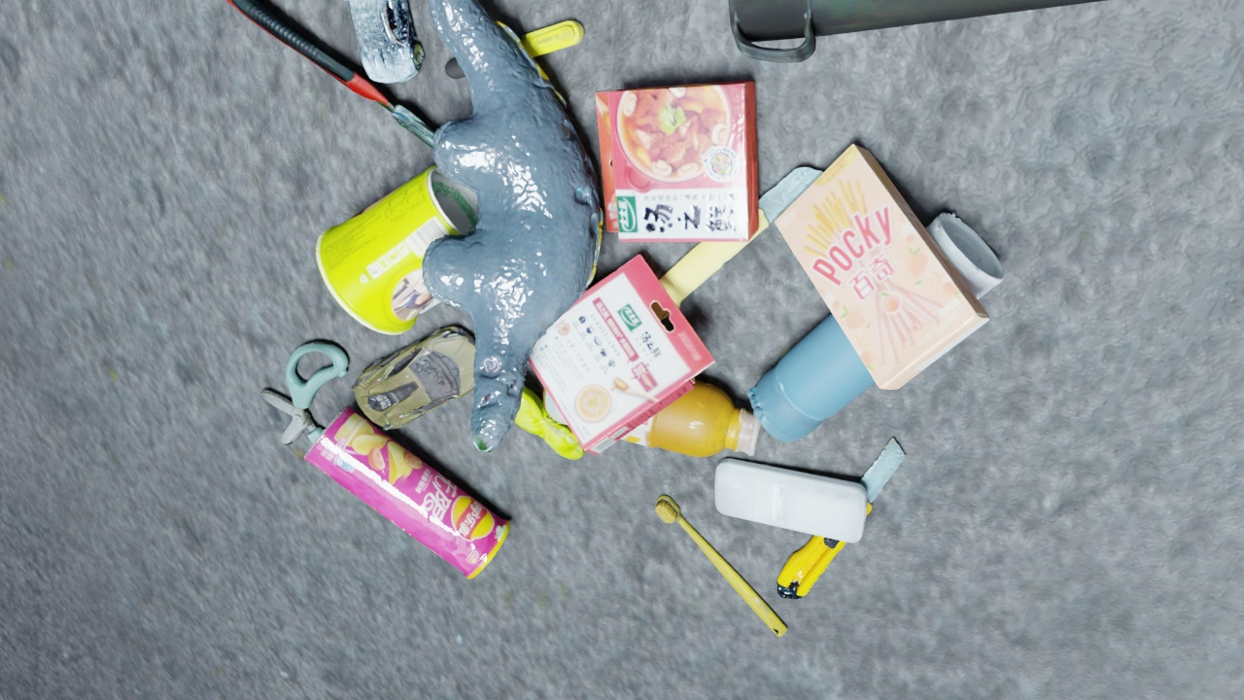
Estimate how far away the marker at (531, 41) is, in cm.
69.0
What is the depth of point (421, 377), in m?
0.85
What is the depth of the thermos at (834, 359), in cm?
68.5
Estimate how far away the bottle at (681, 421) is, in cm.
77.7
